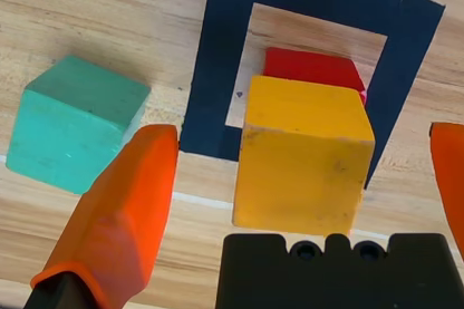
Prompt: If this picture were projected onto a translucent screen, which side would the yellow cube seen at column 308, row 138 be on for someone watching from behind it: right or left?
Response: left

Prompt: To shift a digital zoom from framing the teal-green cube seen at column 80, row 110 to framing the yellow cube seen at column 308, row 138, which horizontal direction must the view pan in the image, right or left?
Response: right

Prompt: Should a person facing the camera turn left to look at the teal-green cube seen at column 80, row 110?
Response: no

